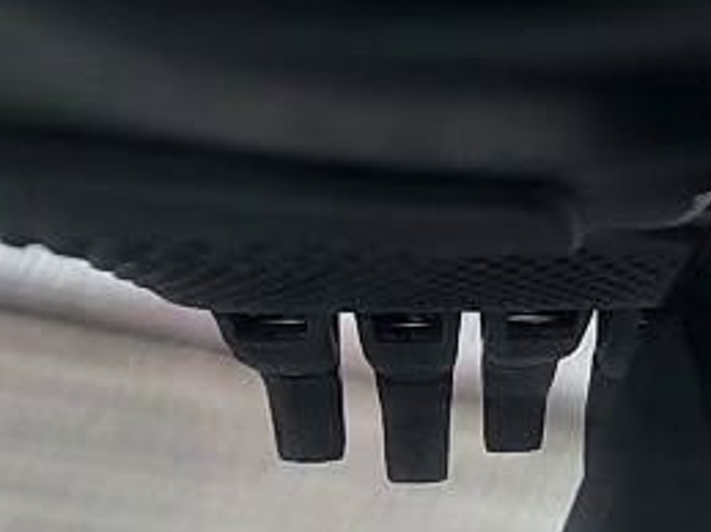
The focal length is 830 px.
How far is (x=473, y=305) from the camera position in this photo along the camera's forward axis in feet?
0.304

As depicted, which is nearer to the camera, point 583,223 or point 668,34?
point 668,34

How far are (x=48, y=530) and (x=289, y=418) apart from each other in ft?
1.567

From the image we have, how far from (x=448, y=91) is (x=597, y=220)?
22mm

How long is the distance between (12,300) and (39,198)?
0.594 meters

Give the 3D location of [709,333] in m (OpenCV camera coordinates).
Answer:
(0.030, 0.005, 0.067)

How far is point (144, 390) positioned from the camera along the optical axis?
0.614 metres

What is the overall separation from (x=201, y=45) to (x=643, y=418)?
0.047 m

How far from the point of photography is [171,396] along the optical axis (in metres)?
0.615

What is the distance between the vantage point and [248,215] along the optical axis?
0.072 metres

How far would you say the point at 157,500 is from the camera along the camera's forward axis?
1.913 ft

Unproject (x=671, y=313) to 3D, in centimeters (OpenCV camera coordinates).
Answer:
(2.9, 0.4, 7.3)

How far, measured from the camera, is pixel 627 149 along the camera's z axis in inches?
2.37

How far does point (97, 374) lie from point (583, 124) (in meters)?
0.595

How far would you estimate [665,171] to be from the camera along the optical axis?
0.209ft

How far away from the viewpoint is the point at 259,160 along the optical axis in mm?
66

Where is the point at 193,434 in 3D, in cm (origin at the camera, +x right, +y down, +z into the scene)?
(-11.5, 12.2, 60.7)

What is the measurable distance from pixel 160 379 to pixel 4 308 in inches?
4.49

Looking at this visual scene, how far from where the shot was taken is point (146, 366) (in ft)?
2.040
